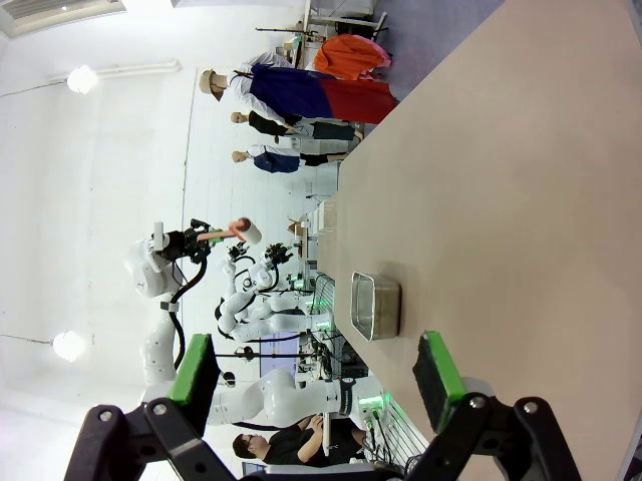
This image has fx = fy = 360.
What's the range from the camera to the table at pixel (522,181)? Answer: 335 millimeters
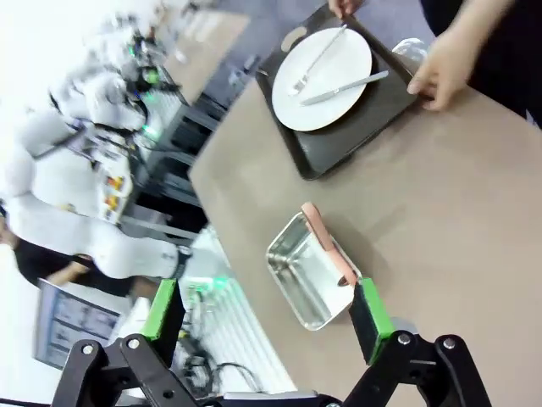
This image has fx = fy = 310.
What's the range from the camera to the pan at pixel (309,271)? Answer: 548 millimeters
